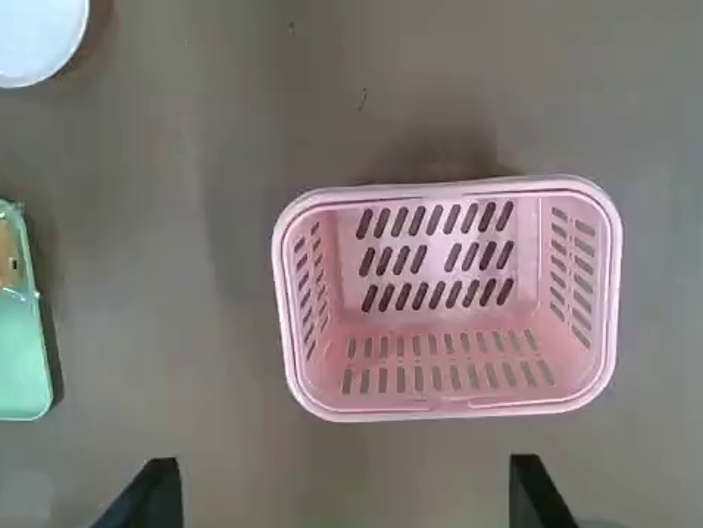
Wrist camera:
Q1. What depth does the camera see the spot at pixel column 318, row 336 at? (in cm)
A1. 54.4 cm

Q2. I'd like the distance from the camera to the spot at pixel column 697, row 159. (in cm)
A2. 54.4 cm

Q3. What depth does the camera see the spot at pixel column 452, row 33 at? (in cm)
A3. 53.4 cm

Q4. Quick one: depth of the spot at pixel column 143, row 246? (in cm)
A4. 62.4 cm

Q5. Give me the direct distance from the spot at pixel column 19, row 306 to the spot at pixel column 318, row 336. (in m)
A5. 0.357 m

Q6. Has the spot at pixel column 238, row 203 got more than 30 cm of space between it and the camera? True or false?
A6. true

